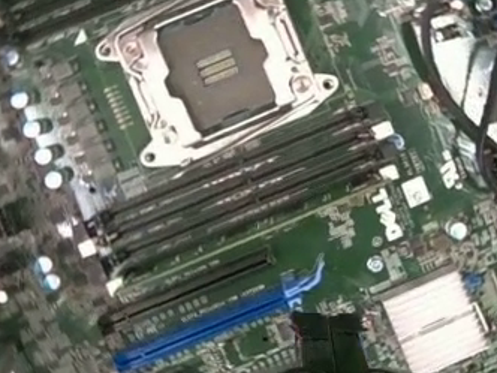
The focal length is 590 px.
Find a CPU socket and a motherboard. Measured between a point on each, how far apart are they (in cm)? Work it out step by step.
CPU socket: pixel (213, 60), depth ≈ 28.7 cm
Motherboard: pixel (166, 102), depth ≈ 28.2 cm
Difference in the image plane ≈ 3.0 cm
Depth difference = 28.7 − 28.2 = 0.5 cm
Total distance = √(difference in the image plane² + depth difference²) = √(3.0² + 0.5²) = 3.0 cm
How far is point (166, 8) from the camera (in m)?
0.283
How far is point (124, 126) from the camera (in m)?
0.288
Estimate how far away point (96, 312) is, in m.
0.292
